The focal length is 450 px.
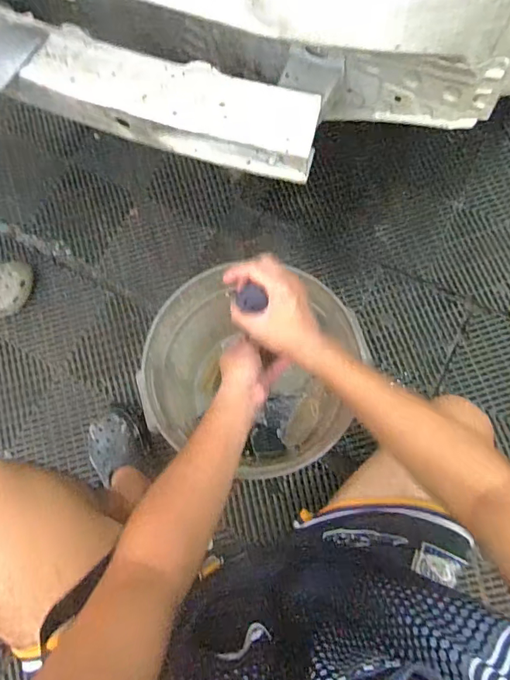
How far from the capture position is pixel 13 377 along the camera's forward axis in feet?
3.114

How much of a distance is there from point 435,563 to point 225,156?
0.587 meters

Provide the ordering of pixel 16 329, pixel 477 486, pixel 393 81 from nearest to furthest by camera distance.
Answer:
1. pixel 477 486
2. pixel 393 81
3. pixel 16 329

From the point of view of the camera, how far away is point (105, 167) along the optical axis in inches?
41.66

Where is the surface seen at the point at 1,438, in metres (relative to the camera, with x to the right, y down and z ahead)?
(-0.512, 0.199, 0.911)

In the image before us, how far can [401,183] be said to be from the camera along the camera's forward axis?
102.2 centimetres

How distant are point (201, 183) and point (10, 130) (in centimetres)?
49.0

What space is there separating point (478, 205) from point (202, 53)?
68.4 cm

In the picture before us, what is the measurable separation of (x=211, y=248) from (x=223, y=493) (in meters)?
0.660

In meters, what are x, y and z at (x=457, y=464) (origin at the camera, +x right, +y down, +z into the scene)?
(0.184, 0.113, 0.409)

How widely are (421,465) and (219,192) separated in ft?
2.608

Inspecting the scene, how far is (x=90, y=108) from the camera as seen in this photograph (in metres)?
0.581

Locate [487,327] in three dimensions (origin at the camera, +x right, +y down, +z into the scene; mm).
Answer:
(479, -26, 931)

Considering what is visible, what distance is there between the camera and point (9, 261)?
39.71 inches

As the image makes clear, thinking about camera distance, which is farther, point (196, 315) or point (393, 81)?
point (196, 315)

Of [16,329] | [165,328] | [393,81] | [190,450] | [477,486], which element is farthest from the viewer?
[16,329]

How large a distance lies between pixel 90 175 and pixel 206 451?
0.825 metres

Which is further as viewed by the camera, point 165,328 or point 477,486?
point 165,328

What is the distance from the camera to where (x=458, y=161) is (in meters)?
1.033

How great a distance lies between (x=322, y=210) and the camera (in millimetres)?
1006

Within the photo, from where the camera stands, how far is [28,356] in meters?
0.957

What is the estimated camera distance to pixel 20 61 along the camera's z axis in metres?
0.588
